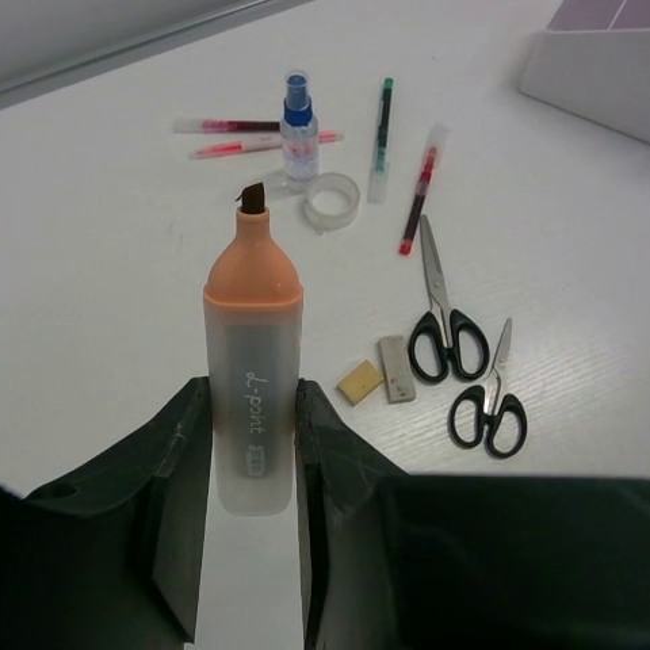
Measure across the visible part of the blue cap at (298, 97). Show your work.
Real size ≈ 3.9 cm
Opposite edges: (298, 71), (298, 125)
Apparent size = 125 − 71 = 54 px
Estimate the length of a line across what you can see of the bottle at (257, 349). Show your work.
Real size ≈ 2.3 cm
Opposite edges: (207, 349), (299, 349)
Apparent size = 299 − 207 = 92 px
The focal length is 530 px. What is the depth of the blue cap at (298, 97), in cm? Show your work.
Distance = focal length × real size / apparent size = 530 × 3.9 / 54 = 38.3 cm
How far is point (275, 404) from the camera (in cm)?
13.7
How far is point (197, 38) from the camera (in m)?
0.59
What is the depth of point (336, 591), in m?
0.06
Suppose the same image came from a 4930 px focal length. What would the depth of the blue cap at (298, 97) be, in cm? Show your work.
Distance = focal length × real size / apparent size = 4930 × 3.9 / 54 = 356.1 cm
